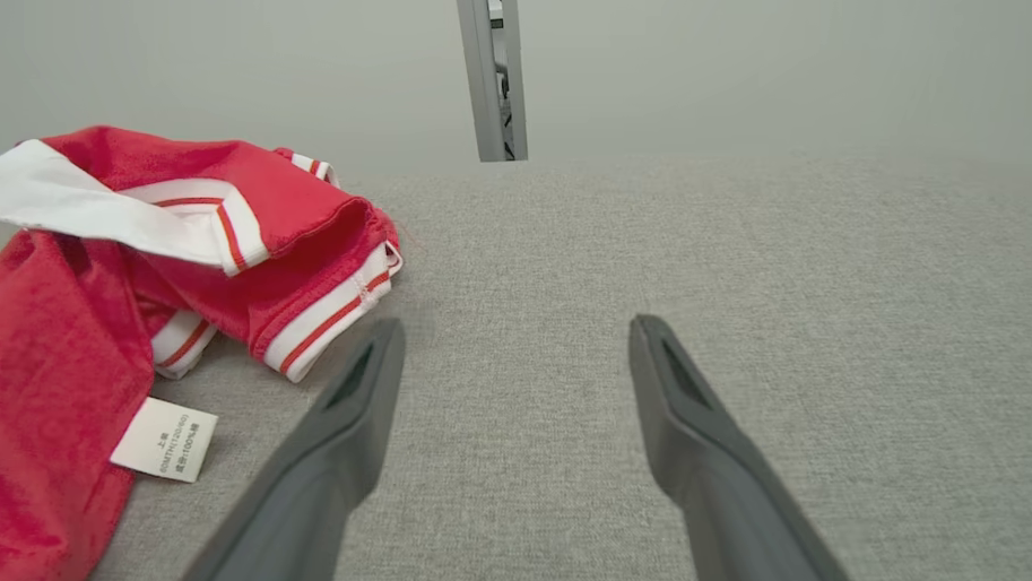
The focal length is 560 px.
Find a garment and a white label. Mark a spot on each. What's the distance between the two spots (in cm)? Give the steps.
Garment: pixel (189, 241), depth ≈ 21.4 cm
White label: pixel (159, 450), depth ≈ 20.1 cm
Offset in the image plane ≈ 7.7 cm
Depth offset = 21.4 - 20.1 = 1.3 cm
Straight-line distance = √(offset in the image plane² + depth offset²) = √(7.7² + 1.3²) = 7.8 cm
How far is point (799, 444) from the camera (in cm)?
19.6
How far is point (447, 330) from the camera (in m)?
0.260
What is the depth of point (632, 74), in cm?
68.4
